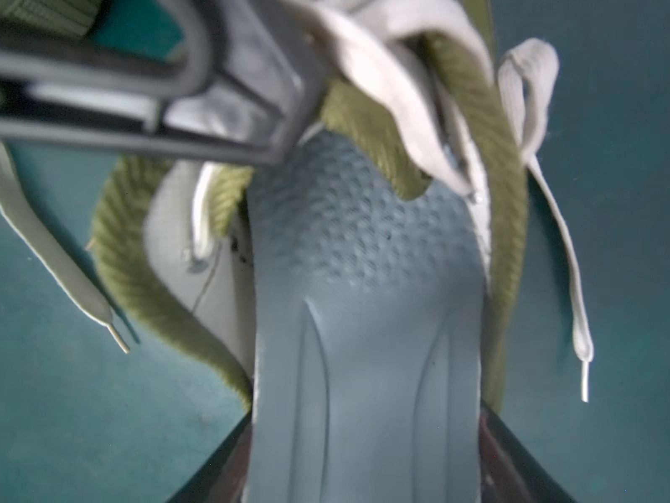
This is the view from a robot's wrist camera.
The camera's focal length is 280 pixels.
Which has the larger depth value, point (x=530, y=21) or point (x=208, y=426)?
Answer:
Point (x=208, y=426).
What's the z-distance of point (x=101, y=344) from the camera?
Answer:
7.0 inches.
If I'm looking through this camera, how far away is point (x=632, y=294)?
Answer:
5.5 inches.
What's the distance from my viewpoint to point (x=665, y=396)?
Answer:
5.9 inches.
